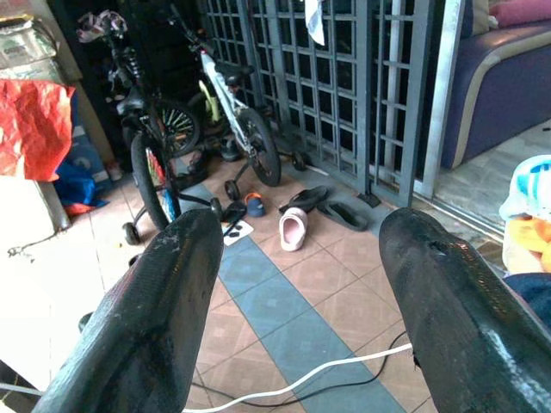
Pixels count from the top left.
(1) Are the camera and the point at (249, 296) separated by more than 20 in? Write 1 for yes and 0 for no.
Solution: 1
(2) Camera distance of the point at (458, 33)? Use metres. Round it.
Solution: 1.04 m
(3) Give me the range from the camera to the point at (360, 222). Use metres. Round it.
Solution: 1.28 m
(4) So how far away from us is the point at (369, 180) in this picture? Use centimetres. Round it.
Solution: 137 cm
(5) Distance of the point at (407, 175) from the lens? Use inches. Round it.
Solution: 48 in
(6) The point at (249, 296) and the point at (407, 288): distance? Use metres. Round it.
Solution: 1.06 m
